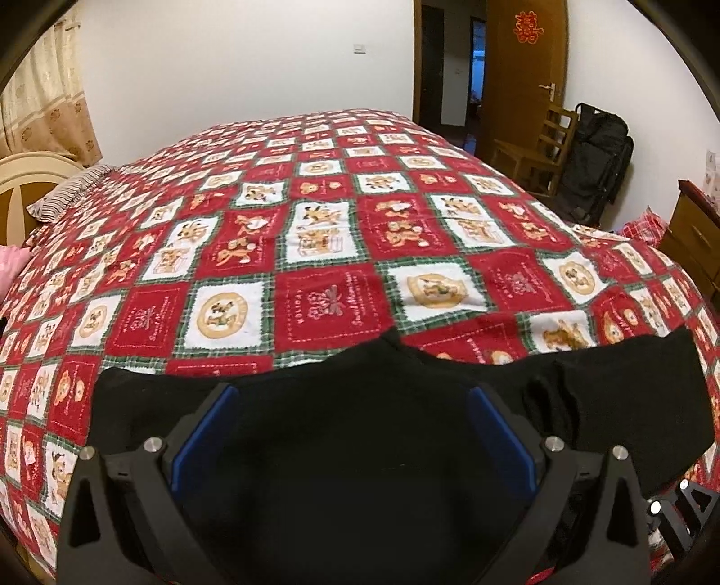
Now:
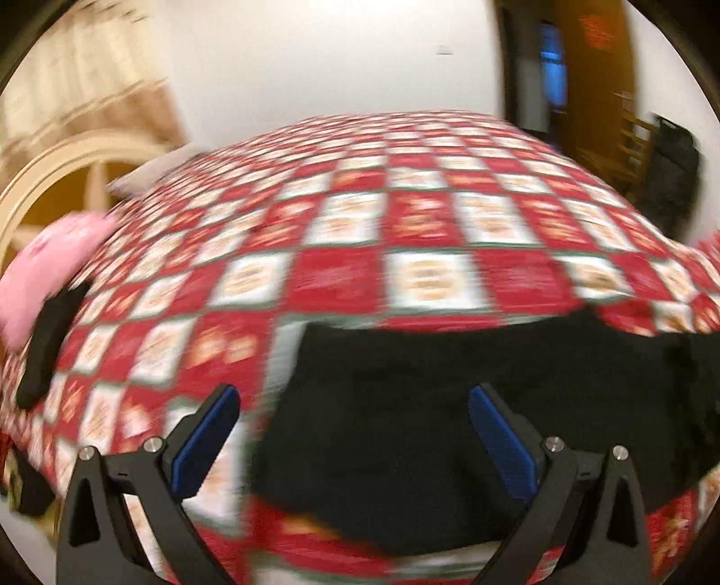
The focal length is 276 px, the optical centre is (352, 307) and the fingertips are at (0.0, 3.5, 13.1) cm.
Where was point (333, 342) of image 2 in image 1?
[110, 390]
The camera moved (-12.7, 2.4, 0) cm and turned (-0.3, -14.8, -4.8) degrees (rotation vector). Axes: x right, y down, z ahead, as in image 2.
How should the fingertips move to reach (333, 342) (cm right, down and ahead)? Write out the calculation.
In image 1: (110, 390)
Lens distortion: too large to triangulate
Estimated depth ≈ 20.0 cm
Right of the camera = (x - centre x) × depth / focal length = (333 - 352) × 20.0 / 276 = -1.4 cm
Down from the camera = (y - centre y) × depth / focal length = (342 - 307) × 20.0 / 276 = 2.5 cm
From the fingertips = (right, down, depth) - fingertips = (-1.4, 2.5, 20.0) - (0.0, 3.5, 13.1) = (-1.4, -1.0, 6.9) cm
If I closed now, would that point be between the fingertips? no
